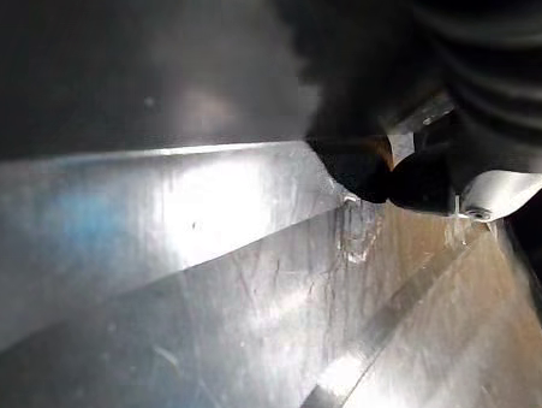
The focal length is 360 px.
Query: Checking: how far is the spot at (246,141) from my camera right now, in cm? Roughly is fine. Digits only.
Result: 7
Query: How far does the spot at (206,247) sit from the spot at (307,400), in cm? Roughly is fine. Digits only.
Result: 4
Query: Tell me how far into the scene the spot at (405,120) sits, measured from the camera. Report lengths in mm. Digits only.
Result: 88
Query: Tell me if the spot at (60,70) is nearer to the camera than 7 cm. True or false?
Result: True.
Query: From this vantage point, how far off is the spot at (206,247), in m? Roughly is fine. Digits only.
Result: 0.06
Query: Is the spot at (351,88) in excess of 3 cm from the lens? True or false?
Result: True.
